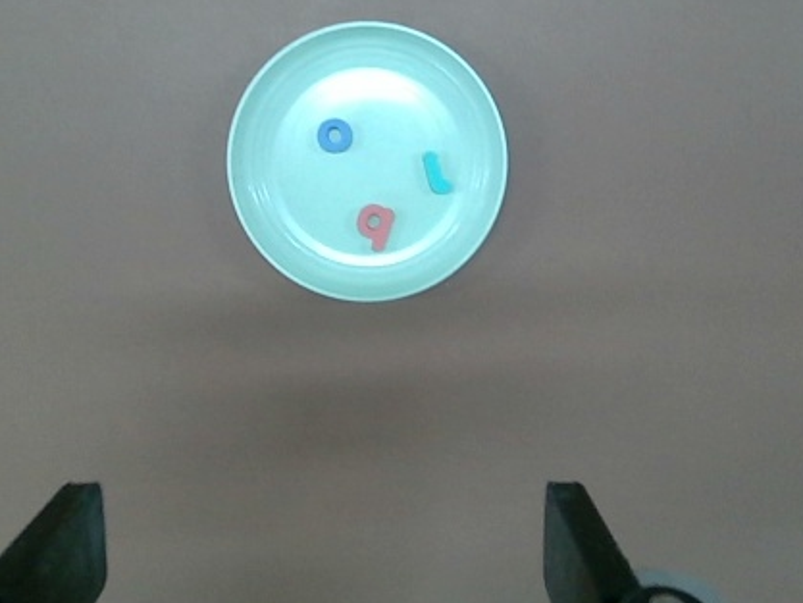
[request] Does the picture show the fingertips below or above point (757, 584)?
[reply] above
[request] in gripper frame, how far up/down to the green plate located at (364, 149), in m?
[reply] 0.077 m up
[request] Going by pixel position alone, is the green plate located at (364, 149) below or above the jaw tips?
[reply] above
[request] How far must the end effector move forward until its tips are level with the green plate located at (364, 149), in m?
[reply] 0.392 m
